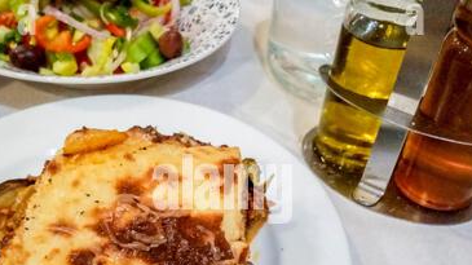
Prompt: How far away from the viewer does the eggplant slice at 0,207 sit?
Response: 45.1 centimetres

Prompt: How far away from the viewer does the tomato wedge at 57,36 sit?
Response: 56.0 centimetres

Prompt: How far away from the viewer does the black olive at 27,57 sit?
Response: 54.0 centimetres

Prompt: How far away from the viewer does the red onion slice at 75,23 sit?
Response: 57.0 centimetres

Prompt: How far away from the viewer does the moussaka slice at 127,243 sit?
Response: 40.5 centimetres

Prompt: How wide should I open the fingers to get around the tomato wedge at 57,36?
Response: 2.0 centimetres

